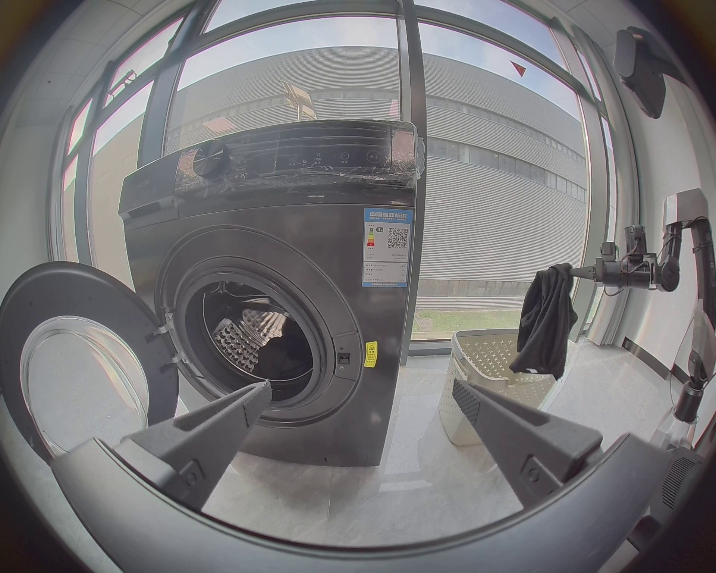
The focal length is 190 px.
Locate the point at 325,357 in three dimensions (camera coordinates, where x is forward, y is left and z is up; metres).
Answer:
(0.328, 0.056, -0.126)

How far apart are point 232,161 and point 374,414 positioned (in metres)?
0.53

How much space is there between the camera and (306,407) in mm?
370

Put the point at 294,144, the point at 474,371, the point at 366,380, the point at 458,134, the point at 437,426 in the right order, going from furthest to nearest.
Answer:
the point at 458,134, the point at 437,426, the point at 474,371, the point at 366,380, the point at 294,144

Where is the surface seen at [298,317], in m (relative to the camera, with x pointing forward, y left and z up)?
(0.299, 0.094, -0.050)

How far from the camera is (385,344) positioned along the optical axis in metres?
0.31

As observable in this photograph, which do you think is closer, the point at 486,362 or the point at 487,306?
the point at 486,362

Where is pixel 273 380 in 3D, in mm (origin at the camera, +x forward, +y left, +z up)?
(446, 215, -244)

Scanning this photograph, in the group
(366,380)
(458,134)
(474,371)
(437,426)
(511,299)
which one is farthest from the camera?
(511,299)

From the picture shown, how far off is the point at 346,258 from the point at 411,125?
209mm

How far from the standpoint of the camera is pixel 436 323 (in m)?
1.05

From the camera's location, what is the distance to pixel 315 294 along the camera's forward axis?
29.1 cm

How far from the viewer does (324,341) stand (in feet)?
1.05

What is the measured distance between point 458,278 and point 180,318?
111.6 cm

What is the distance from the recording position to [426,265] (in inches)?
36.94

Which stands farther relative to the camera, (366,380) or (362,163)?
(366,380)

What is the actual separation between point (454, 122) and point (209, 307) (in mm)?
1234

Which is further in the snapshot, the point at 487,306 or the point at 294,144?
the point at 487,306

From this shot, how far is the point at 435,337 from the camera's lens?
1.06m

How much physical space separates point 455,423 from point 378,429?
0.33m

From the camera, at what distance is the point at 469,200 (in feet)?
2.73

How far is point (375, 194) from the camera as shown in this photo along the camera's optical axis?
239 mm

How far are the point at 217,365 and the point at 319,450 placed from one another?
35.3cm
